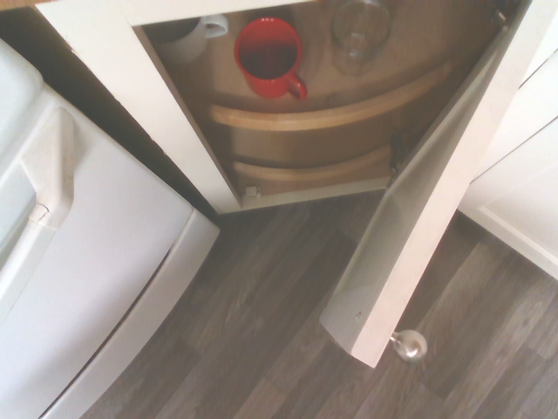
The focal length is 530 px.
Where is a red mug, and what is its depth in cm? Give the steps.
Pixel: (268, 47)
Edges: (264, 17), (273, 97)
Span in the image = √((273 - 264)² + (97 - 17)²) = 81 px
Real span ≈ 10.5 cm
Distance from the camera = focal length · real span / span in the image = 530 · 10.5 / 81 = 68.7 cm
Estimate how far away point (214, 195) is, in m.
0.920
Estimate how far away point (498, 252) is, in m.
1.146
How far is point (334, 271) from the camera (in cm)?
115.1
